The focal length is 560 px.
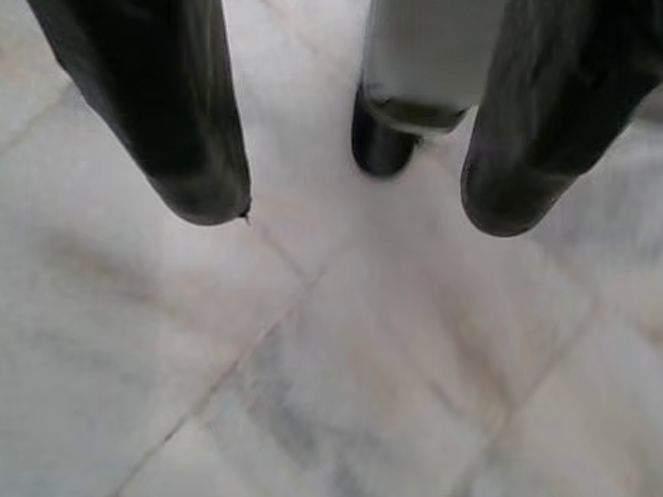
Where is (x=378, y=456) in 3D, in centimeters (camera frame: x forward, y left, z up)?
(61.1, -5.2, -22.8)

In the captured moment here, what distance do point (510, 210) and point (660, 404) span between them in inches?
27.00

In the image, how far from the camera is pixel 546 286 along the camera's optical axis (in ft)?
2.089

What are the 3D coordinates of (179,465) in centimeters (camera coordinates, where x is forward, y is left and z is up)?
(58.8, 15.9, -22.7)

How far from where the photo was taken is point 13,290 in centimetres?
57.6

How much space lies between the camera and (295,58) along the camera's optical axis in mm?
606

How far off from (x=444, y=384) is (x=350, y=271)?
16.5 centimetres

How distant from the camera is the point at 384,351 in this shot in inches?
24.20

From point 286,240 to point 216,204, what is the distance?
504 mm

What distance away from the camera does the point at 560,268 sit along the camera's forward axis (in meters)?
0.639

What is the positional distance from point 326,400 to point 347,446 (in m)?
0.057

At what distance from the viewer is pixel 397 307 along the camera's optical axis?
2.025ft

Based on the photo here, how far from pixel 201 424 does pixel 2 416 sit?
7.81 inches

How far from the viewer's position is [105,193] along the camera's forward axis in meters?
0.588

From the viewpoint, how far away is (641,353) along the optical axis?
0.648 metres

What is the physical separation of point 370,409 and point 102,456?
0.929 feet

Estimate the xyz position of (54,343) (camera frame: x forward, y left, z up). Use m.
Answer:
(0.579, 0.283, -0.097)

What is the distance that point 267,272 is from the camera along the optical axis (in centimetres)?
60.3
